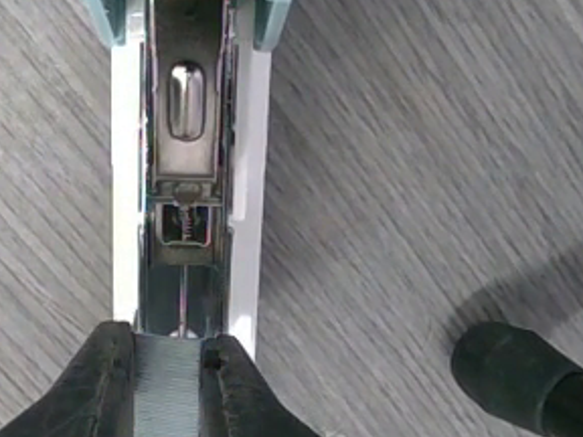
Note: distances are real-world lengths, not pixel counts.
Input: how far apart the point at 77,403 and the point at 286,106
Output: I get 0.091 m.
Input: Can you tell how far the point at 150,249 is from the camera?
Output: Looks like 0.156 m.
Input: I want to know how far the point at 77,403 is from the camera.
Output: Its depth is about 0.102 m.
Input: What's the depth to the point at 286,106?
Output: About 0.177 m from the camera.
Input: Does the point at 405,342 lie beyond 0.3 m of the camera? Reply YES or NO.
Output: NO
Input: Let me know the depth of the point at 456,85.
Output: Close to 0.179 m.
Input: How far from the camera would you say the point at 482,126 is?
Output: Approximately 0.182 m.
